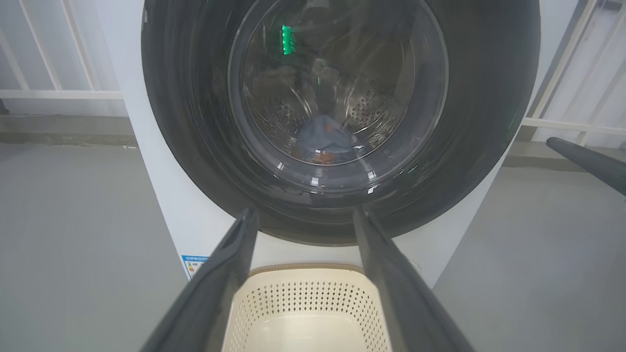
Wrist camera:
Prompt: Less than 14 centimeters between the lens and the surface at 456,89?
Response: nope

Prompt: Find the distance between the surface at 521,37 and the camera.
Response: 24.7 centimeters

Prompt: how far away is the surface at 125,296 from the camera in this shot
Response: 52.5 centimeters

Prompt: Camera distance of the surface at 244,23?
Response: 29.1 centimeters

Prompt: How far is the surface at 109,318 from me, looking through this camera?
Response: 48.2 centimeters

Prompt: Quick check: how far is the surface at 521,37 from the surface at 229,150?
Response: 38.2 centimeters

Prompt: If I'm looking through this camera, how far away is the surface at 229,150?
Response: 35.1 centimeters

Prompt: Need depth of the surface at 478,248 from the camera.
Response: 69.7 centimeters

